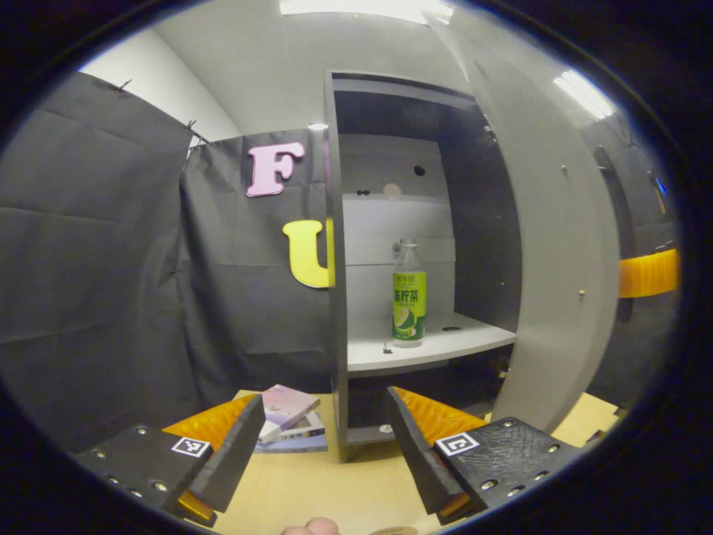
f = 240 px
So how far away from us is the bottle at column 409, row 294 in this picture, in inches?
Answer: 16.0 inches
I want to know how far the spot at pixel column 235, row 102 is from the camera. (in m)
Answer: 1.743 metres
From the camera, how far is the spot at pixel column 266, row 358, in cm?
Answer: 83.9 centimetres
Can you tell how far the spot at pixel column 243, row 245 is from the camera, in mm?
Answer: 891 millimetres
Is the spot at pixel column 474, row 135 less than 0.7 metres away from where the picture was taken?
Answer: yep
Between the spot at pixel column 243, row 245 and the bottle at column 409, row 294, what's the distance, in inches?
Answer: 29.6 inches
